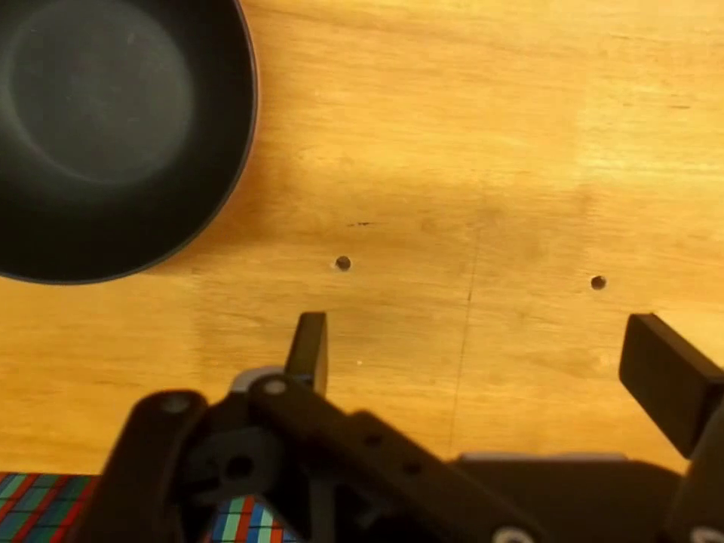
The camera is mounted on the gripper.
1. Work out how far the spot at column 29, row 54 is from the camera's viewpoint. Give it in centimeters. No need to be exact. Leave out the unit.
29
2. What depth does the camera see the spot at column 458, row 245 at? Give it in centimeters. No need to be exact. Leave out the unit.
33
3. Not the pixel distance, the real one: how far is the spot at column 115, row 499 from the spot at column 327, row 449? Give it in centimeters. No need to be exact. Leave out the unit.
3
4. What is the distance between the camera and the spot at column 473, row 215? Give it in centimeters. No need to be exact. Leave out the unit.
33
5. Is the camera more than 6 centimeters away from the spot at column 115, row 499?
Yep.
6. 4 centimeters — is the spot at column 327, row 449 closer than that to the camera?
Nope.
